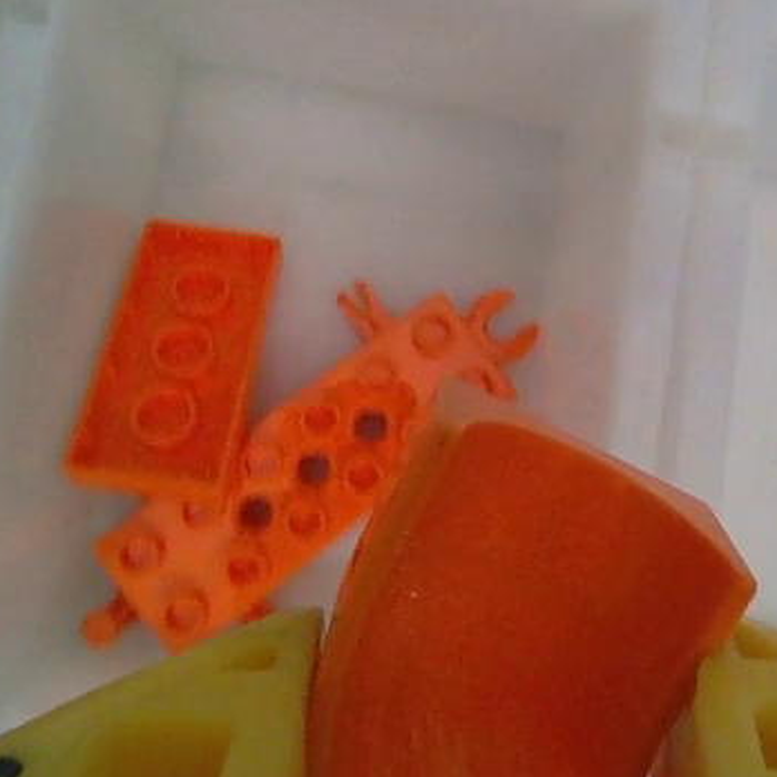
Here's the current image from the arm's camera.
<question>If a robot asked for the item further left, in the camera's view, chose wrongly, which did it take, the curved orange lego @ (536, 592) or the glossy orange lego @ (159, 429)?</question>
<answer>the curved orange lego</answer>
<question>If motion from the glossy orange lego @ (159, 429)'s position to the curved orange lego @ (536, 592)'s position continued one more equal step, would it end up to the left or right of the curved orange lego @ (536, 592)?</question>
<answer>right</answer>
